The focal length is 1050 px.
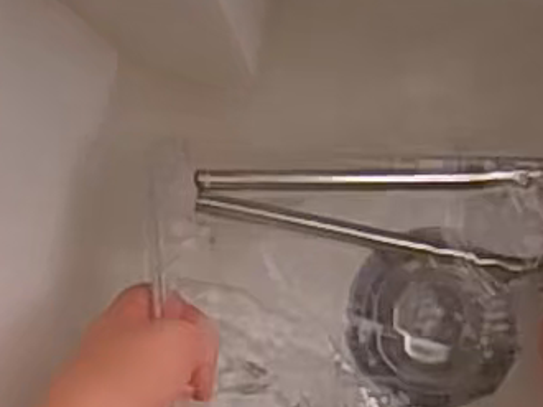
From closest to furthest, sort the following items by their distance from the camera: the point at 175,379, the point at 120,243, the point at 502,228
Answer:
the point at 175,379 < the point at 502,228 < the point at 120,243

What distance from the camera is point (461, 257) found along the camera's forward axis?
22.88 inches

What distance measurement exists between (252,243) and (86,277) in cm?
11.2

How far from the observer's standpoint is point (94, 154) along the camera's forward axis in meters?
0.627

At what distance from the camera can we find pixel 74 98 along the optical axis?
0.597 m

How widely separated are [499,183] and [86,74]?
0.240 m

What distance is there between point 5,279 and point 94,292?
0.097 m

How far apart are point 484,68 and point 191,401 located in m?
0.257

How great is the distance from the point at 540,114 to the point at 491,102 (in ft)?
0.099

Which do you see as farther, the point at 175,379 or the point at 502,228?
the point at 502,228

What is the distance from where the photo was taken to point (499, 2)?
0.586 m

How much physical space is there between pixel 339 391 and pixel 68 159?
0.667 ft

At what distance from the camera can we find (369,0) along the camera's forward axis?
2.023 feet

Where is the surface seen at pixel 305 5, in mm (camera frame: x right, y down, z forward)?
(20, -115, 627)

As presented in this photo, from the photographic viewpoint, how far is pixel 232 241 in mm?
602

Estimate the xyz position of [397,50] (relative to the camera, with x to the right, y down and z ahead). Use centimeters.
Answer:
(7.5, -9.0, 63.3)

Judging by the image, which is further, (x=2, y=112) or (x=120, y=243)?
(x=120, y=243)

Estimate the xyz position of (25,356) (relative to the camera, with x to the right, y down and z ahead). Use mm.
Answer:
(-140, 87, 598)

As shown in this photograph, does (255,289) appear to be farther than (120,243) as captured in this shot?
No

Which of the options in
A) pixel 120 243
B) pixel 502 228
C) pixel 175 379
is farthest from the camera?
pixel 120 243

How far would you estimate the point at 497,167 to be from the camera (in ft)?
1.944

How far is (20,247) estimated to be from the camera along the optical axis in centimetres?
57.4

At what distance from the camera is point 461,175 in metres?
0.597
